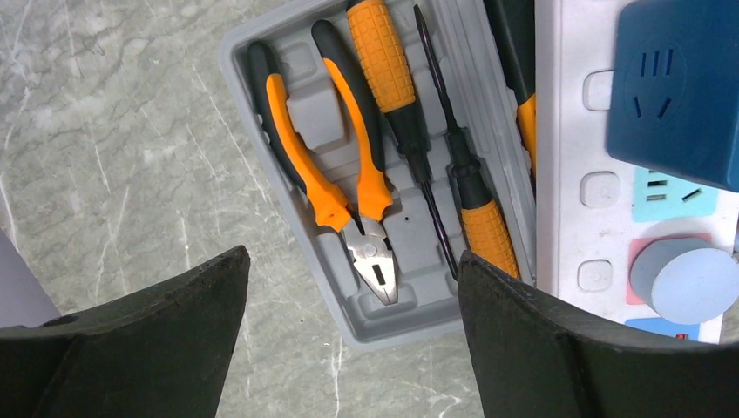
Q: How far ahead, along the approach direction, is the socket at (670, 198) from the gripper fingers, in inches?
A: Approx. 1.1 in.
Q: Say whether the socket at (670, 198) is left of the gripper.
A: no
